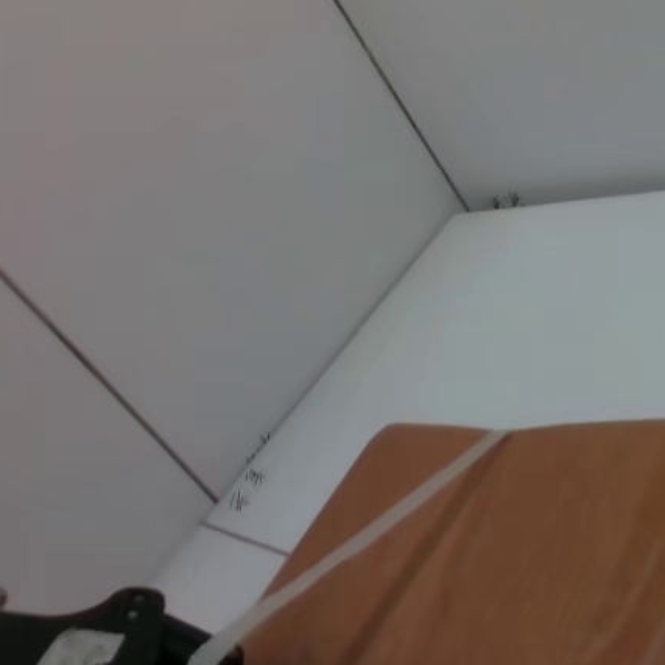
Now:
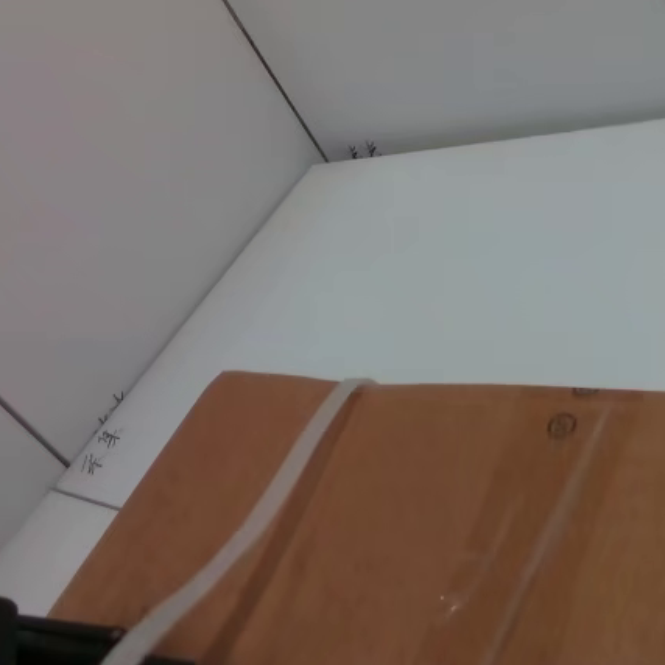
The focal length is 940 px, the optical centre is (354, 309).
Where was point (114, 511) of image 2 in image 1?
[267, 551]
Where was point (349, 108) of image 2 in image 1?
[492, 159]
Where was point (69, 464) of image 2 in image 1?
[217, 501]
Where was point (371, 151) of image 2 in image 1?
[514, 202]
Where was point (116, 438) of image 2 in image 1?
[261, 477]
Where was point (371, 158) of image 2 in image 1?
[514, 208]
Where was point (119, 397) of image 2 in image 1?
[265, 438]
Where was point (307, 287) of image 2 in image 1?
[449, 335]
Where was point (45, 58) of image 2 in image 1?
[208, 116]
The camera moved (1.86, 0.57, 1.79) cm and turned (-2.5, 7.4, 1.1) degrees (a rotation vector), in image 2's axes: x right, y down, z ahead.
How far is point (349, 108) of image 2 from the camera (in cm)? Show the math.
In image 1: (492, 159)
Lens distortion: small
With the camera's turn undone = (492, 159) rotated by (2.5, -7.4, -1.1) degrees = (367, 117)
Parallax in x = 367 - 349 = 18 px
Pixels from centre = 367 - 354 = 13 px
Depth = (focal length * move right - pixels from centre * move ahead) / parallax = (940 * 1.86 - 13 * 1.79) / 18 = (1748.4 - 23.27) / 18 = 1725.13 / 18 = 95.8 cm
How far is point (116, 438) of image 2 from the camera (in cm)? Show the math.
In image 1: (261, 477)
Lens distortion: small
With the camera's turn undone = (261, 477) rotated by (2.5, -7.4, -1.1) degrees = (140, 441)
Parallax in x = 140 - 116 = 24 px
Pixels from centre = 140 - 354 = -214 px
Depth = (focal length * move right - pixels from centre * move ahead) / parallax = (940 * 1.86 - (-214) * 1.79) / 24 = (1748.4 - (-383.06)) / 24 = 2131.46 / 24 = 88.8 cm
